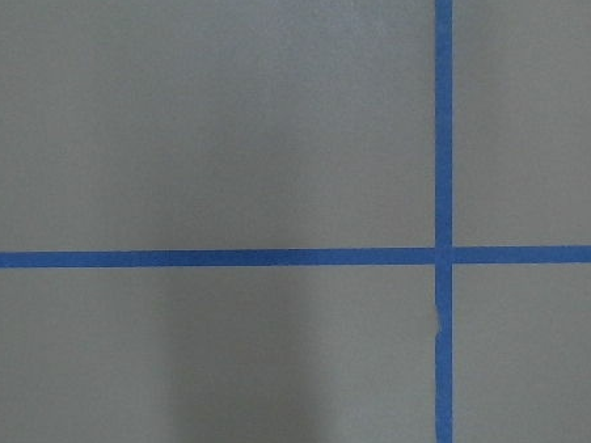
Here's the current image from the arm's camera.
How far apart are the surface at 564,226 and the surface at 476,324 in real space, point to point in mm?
74 mm
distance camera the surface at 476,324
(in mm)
346 mm
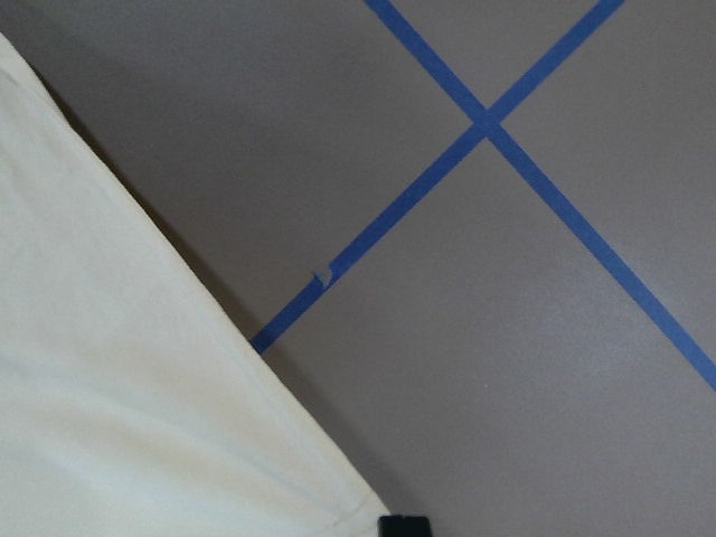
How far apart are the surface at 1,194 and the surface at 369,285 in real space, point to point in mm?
207 mm
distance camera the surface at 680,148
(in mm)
287 mm
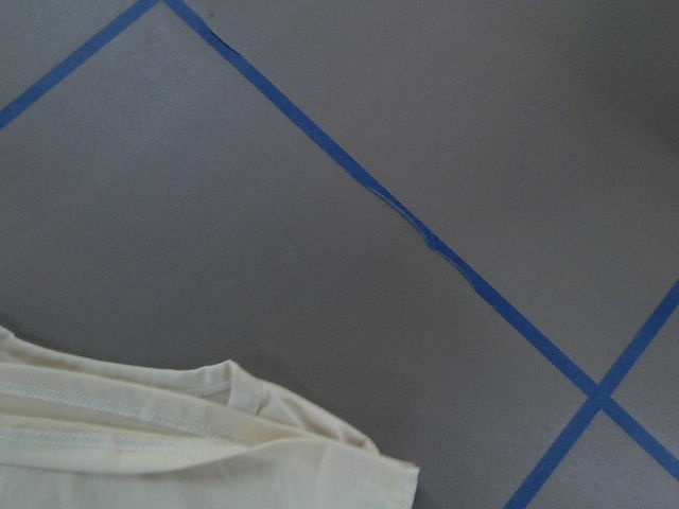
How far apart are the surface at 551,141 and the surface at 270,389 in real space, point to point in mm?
249 mm
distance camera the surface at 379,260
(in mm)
313 mm
